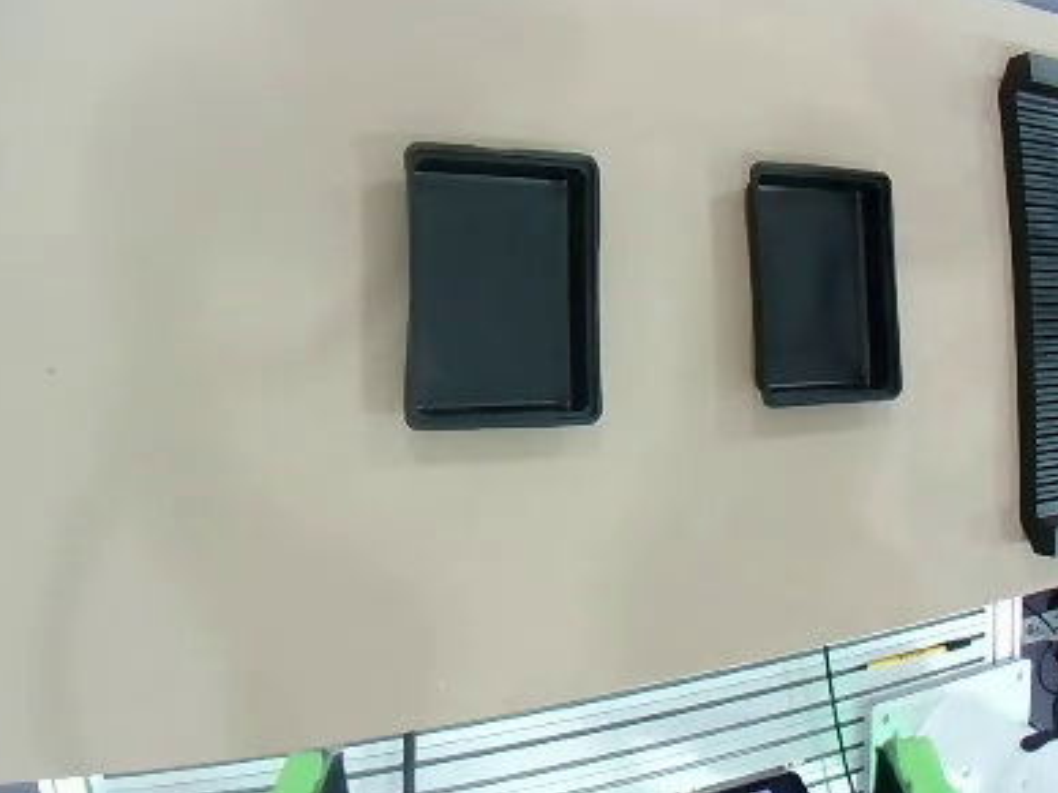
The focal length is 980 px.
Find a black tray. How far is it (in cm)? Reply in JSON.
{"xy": [819, 222], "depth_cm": 78.0}
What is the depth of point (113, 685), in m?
0.591
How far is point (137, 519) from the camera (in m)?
0.592
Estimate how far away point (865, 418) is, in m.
0.816
